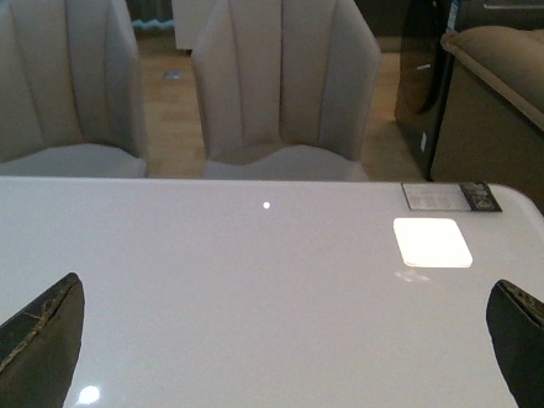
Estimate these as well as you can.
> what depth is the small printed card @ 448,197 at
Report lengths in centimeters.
The depth is 78.6 cm.
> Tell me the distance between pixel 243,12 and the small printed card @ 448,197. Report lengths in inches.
Looks like 25.1 in.
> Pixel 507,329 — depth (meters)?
0.097 m, roughly.
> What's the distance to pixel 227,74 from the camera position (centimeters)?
114.4 cm, roughly.
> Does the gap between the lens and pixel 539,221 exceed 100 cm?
No.
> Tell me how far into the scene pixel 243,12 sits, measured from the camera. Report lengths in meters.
Depth: 1.109 m.
